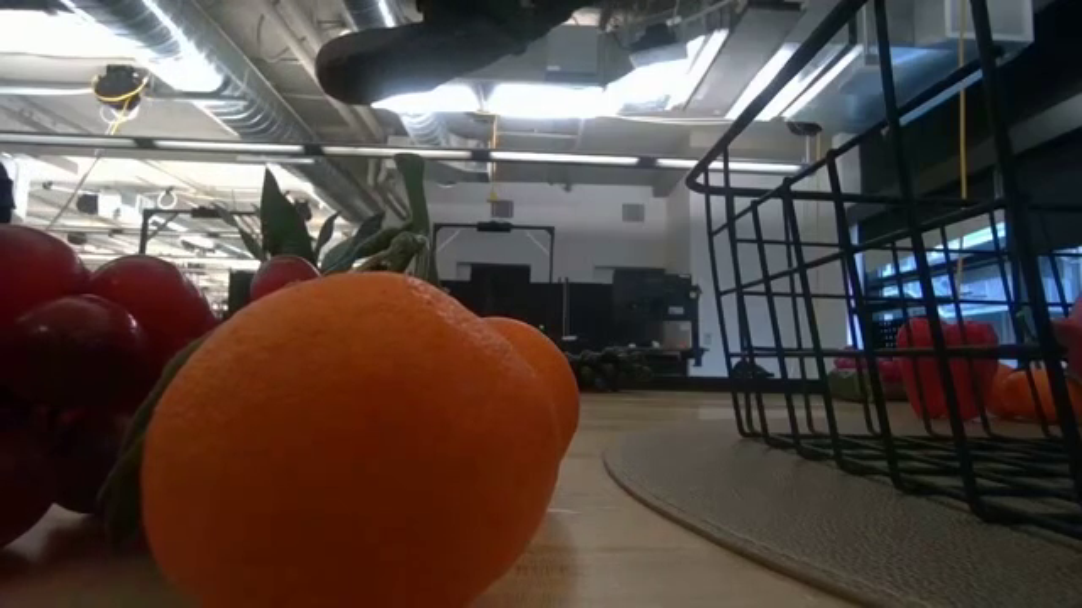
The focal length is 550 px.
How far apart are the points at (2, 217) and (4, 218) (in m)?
0.002
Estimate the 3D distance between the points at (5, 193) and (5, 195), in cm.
0.1
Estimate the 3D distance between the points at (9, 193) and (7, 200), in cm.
0.6
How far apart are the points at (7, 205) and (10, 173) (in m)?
0.025
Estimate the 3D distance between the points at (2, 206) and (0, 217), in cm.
1.1
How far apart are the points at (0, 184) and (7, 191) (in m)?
0.006
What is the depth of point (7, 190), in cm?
40.0
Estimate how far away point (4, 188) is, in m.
0.398
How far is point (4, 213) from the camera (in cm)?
40.0
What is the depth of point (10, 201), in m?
0.400
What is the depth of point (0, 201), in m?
0.392
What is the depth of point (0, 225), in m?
0.399
